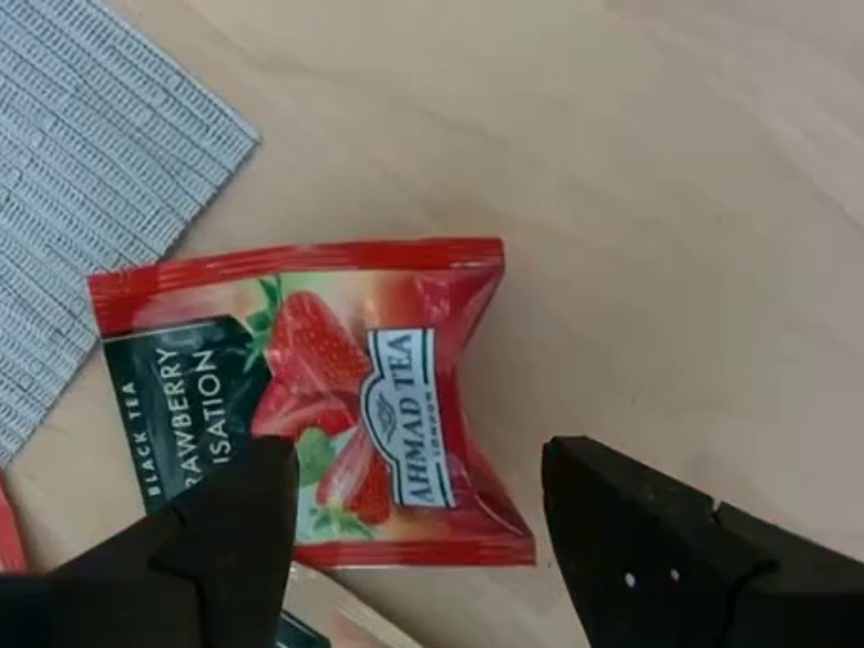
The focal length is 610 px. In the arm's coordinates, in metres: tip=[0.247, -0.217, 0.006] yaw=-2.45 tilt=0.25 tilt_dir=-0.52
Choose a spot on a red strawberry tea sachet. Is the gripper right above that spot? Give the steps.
Red strawberry tea sachet: pixel (311, 396)
Going straight down, the gripper lands at: (422, 442)
Offset right in the image ≈ -0.021 m
Offset up in the image ≈ 0.007 m
Image right, in the arm's axes = (cos(yaw), sin(yaw)) = (cos(-2.45), sin(-2.45)) = (-0.770, -0.638)
Image up, in the arm's axes = (-sin(yaw), cos(yaw)) = (0.638, -0.770)
Move = offset right × image right + offset up × image up = -0.021 × (-0.770, -0.638) + 0.007 × (0.638, -0.770) = (0.021, 0.008) m
Goal = tip + move = (0.247, -0.217) + (0.021, 0.008) = (0.268, -0.209) m
Length of the move = √(0.021² + 0.008²) = 0.022 m
Lined up (within 0.02 m)? 0.022 ≥ 0.02, so no
